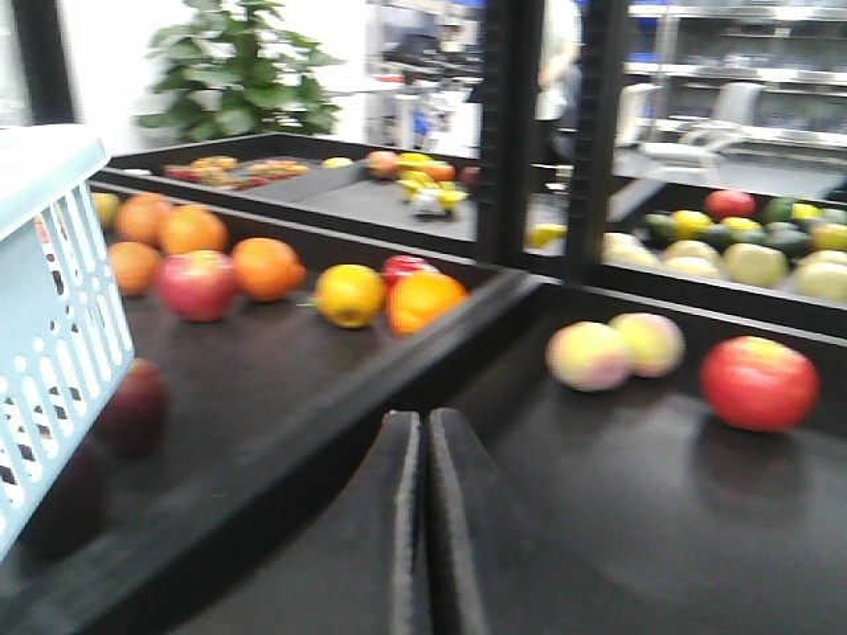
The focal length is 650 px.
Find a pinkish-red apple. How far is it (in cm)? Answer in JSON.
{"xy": [196, 285], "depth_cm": 82.8}
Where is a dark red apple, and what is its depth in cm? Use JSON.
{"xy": [133, 402], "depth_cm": 55.5}
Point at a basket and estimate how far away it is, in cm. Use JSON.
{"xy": [58, 318], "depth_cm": 34.1}
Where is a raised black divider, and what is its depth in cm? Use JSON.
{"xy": [331, 425], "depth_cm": 52.5}
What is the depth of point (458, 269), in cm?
94.0
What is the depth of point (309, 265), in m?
1.08
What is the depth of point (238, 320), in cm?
88.0
